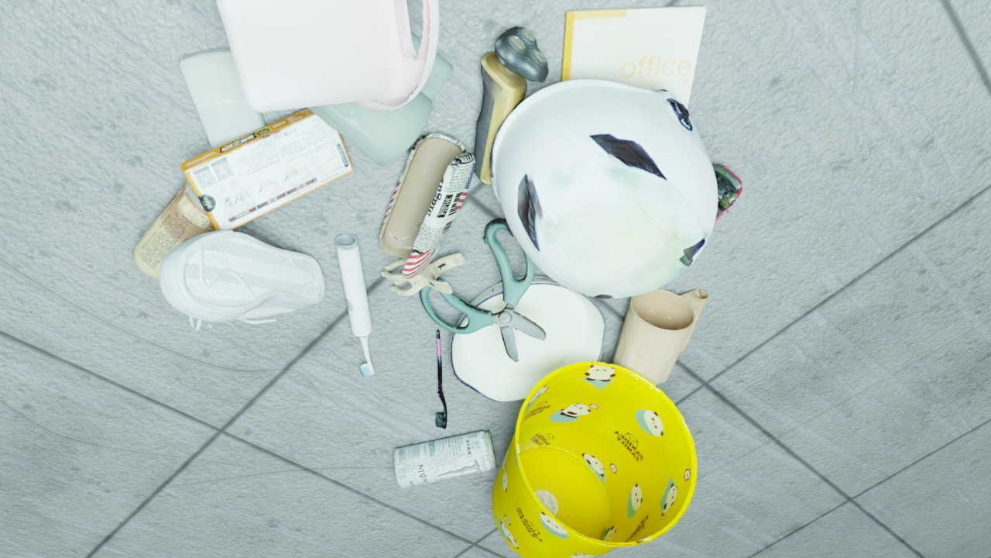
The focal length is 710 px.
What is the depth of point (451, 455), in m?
1.020
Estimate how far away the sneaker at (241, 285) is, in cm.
73.8
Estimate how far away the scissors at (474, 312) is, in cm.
84.5
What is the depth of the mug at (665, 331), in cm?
94.7
